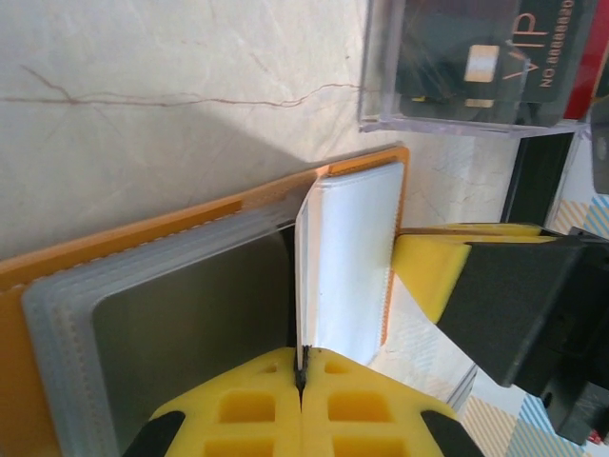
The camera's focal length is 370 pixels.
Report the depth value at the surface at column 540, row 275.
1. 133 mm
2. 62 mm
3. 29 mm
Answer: 1
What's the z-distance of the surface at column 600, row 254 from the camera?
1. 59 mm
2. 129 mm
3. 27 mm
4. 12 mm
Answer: 2
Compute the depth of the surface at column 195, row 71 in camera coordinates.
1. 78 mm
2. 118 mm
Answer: 1
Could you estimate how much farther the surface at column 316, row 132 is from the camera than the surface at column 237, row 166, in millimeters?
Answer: 21 mm.
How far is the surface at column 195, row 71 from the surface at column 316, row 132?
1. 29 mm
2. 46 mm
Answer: 2
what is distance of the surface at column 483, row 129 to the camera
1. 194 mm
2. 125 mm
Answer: 2
